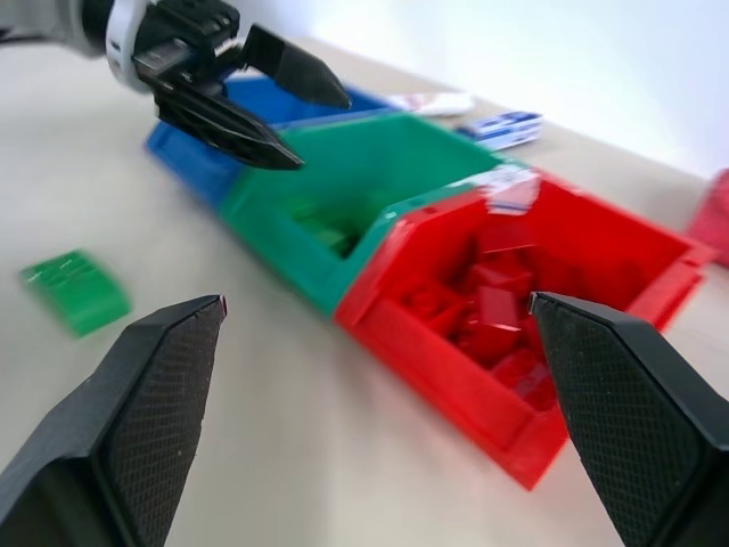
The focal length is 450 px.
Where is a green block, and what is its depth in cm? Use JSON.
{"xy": [70, 284], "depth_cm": 25.1}
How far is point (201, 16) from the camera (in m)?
0.242
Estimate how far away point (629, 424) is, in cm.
6.8
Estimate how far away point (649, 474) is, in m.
0.064
